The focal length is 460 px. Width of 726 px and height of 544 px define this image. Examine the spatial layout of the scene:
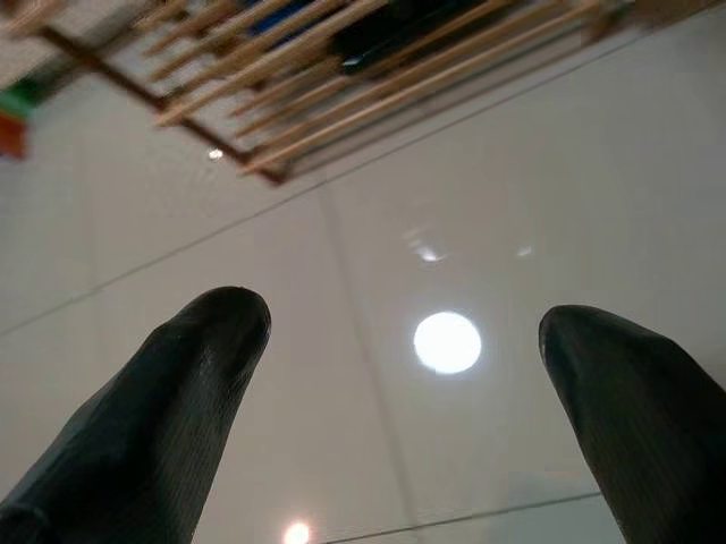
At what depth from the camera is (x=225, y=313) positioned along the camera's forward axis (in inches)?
3.40

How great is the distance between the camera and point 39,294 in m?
1.023

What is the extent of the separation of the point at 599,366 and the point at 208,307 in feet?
0.231

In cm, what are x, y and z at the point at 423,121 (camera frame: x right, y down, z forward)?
(9.0, -23.6, 72.8)

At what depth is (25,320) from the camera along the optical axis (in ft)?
3.383

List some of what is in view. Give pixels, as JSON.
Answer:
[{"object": "tiled floor", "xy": [511, 170]}]

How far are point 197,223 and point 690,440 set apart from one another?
0.868 meters

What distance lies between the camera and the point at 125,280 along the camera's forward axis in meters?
0.891

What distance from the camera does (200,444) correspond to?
72 millimetres

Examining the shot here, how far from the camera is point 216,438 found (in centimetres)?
7.9

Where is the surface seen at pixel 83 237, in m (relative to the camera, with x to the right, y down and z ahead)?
(-0.603, -0.072, 0.977)

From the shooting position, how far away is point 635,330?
0.258ft

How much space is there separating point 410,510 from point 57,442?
2.149 ft

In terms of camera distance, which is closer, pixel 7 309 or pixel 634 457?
pixel 634 457

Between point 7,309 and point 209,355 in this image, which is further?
point 7,309

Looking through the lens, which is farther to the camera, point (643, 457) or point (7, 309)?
point (7, 309)

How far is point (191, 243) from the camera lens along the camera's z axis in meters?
0.843

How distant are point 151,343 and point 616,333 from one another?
0.255 feet
